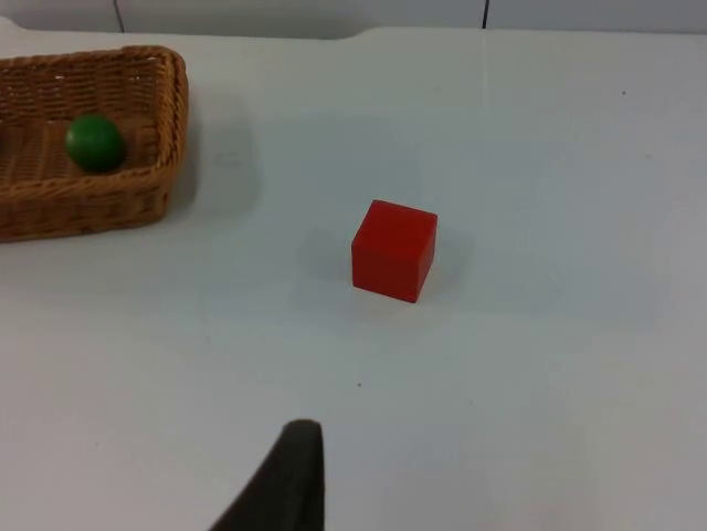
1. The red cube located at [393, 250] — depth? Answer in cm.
The red cube located at [393, 250] has a depth from the camera of 45.8 centimetres.
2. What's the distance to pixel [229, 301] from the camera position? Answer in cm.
From the lens, pixel [229, 301] is about 49.4 centimetres away.
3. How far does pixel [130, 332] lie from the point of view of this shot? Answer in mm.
From the lens, pixel [130, 332] is about 478 millimetres away.
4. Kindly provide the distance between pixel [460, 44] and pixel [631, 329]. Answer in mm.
Taking depth into account, pixel [460, 44] and pixel [631, 329] are 381 millimetres apart.
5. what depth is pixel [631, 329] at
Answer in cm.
The distance from the camera to pixel [631, 329] is 47.1 centimetres.
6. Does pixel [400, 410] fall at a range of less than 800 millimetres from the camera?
yes
